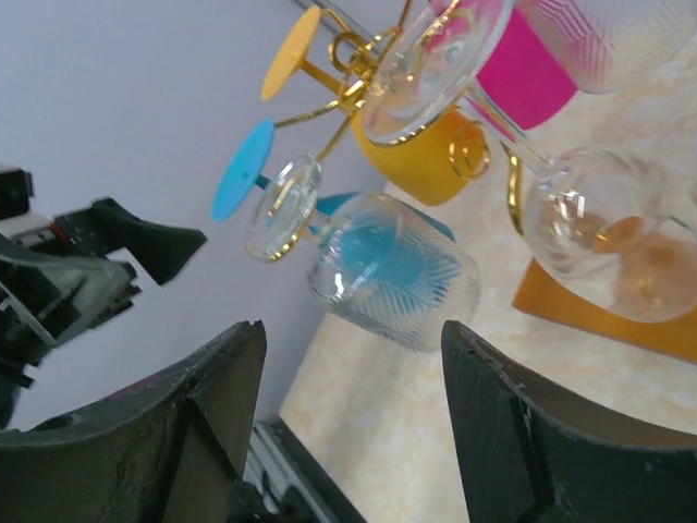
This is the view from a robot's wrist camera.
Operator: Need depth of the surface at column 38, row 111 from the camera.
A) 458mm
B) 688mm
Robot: B)
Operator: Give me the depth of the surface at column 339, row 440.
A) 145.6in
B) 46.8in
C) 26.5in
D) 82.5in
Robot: C)
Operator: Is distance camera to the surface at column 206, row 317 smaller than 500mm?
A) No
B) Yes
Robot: A)
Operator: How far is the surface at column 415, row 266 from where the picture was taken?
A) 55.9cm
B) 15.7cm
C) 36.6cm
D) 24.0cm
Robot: D)
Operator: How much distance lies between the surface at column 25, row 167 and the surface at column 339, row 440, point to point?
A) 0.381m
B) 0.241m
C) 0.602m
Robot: C)
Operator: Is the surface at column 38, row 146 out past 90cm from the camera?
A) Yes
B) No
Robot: B)
